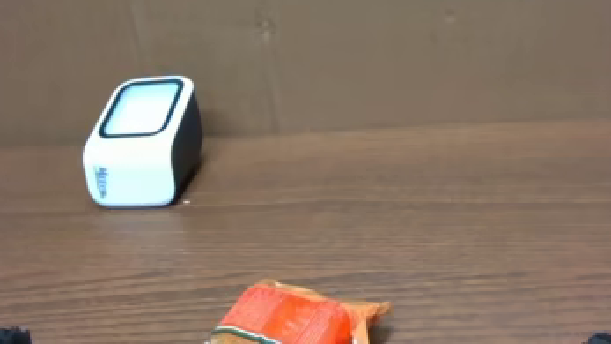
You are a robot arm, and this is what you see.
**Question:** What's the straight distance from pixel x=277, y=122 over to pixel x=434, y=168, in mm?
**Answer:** Around 202mm, point to point.

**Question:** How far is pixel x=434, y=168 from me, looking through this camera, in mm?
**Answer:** Approximately 535mm.

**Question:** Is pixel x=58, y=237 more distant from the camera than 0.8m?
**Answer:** No

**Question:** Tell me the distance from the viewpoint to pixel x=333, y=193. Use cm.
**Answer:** Maybe 52.0cm.

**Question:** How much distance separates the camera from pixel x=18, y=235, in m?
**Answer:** I'd say 0.526m.

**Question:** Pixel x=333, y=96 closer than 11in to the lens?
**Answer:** No

